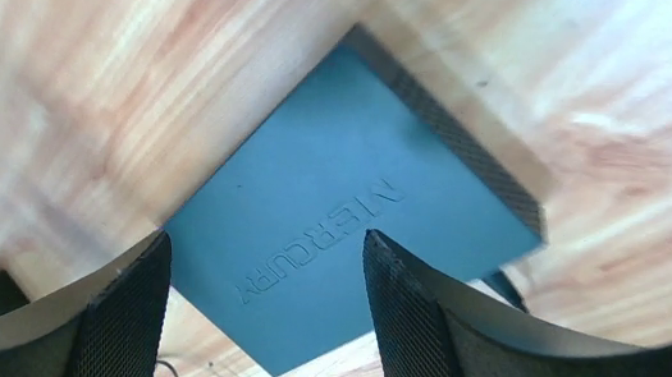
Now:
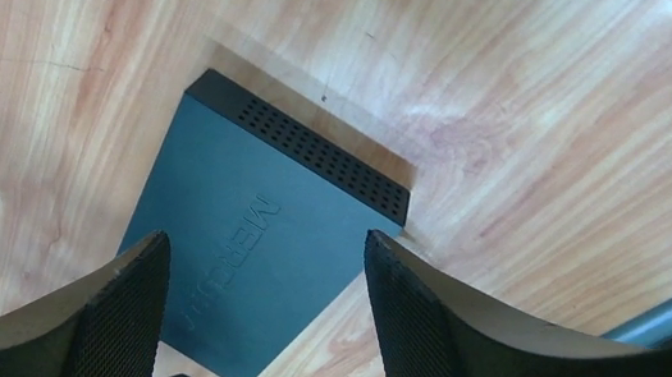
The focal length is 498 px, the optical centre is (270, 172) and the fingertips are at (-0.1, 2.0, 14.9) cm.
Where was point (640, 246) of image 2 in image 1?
out of view
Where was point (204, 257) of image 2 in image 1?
[287, 231]
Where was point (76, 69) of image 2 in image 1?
out of view
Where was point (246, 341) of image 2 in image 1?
[298, 328]
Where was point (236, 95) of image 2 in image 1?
[387, 58]
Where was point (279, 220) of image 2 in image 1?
[397, 209]
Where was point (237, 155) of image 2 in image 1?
[377, 126]
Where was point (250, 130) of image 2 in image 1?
[404, 102]
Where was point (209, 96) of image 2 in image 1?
[365, 53]
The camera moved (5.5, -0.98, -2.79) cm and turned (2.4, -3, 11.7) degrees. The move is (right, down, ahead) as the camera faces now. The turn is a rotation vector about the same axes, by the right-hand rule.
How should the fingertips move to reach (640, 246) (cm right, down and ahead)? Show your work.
Same point in image 1: out of view, so can't triangulate
Estimated depth ≈ 18.9 cm
Right of the camera ≈ 14.3 cm
Down from the camera ≈ 2.8 cm
From the fingertips = (right, down, depth) - fingertips = (14.3, 2.8, 18.9) - (-0.1, 2.0, 14.9) = (14.4, 0.8, 4.0) cm
Is that point where the fingertips would close? no
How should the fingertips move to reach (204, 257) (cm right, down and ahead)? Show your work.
Same point in image 1: (287, 231)
Lens distortion: small
With the camera's turn undone = (287, 231) rotated by (-2.4, 3, -11.7) degrees = (327, 245)
Shift in x = 327 - 204 = 123 px
Pixels from centre = 327 - 270 = 57 px
Depth = (focal length · move right - pixels from centre · move ahead) / shift = (498 · 5.5 - 57 · (-2.79)) / 123 = (2739 - (-159.03)) / 123 = 2898.03 / 123 = 23.6 cm
Right of the camera = (x - centre x) · depth / focal length = (204 - 270) · 23.6 / 498 = -3.1 cm
Down from the camera = (y - centre y) · depth / focal length = (257 - 172) · 23.6 / 498 = 4.0 cm
From the fingertips = (right, down, depth) - fingertips = (-3.1, 4.0, 23.6) - (-0.1, 2.0, 14.9) = (-3.0, 2.0, 8.7) cm
Is that point where the fingertips would close? no
